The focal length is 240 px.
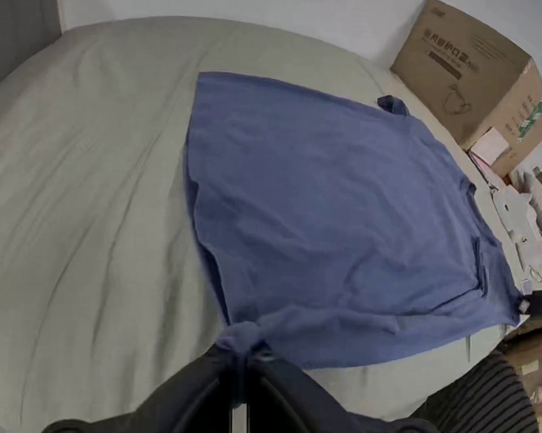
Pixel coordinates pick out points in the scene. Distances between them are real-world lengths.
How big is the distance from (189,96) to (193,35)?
40.4 cm

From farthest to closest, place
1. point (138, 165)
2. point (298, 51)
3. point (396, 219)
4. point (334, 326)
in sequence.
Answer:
1. point (298, 51)
2. point (396, 219)
3. point (138, 165)
4. point (334, 326)

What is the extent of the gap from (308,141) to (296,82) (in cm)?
21.5

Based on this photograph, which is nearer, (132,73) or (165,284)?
(165,284)

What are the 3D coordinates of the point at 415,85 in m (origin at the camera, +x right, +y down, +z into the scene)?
(0.675, -0.611, 0.893)

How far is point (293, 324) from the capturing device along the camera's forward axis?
190 mm

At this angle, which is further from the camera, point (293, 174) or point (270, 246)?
point (293, 174)

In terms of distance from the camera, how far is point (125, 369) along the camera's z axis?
0.129 m

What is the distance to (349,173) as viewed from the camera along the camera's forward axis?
1.076 ft

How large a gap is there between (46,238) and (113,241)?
0.242ft

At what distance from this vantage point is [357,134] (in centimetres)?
40.7

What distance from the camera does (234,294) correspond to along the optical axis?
186 mm

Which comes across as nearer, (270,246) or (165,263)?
(165,263)

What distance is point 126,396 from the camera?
0.385 ft

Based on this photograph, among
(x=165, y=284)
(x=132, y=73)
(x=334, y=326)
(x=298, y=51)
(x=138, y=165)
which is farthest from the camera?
(x=298, y=51)

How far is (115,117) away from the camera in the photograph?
0.271 meters

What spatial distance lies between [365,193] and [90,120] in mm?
390

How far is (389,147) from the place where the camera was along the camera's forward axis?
0.426m

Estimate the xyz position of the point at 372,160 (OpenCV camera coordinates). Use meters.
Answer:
(0.167, -0.094, 0.372)

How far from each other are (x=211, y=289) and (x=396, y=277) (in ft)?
0.685

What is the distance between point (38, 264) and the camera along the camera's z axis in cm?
14.2

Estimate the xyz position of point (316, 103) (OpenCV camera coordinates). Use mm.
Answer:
(91, -216, 429)

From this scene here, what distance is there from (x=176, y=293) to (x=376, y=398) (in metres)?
0.218
